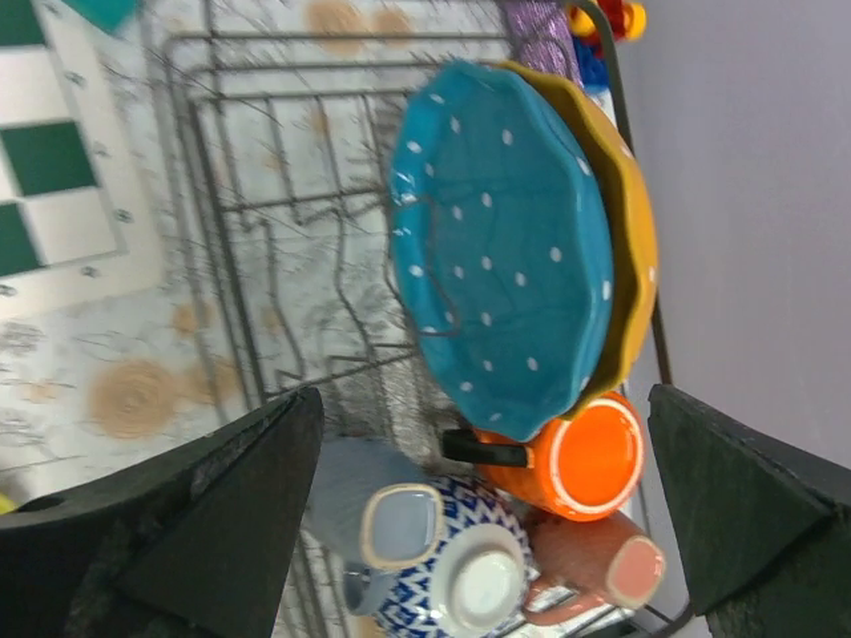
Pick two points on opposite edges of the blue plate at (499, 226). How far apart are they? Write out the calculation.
Real size ≈ 18.2 cm
Opposite edges: (474, 65), (530, 437)
Size in the image = sqrt((530 - 474)^2 + (437 - 65)^2) = 376 px
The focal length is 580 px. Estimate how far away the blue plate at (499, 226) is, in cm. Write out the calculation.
Distance from the camera = focal length * real size / size in the image = 580 * 18.2 / 376 = 28.1 cm
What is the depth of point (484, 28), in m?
0.428
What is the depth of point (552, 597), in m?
0.404
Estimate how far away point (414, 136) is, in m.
0.340
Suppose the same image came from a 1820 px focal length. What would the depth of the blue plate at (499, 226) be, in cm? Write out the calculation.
Distance from the camera = focal length * real size / size in the image = 1820 * 18.2 / 376 = 88.1 cm
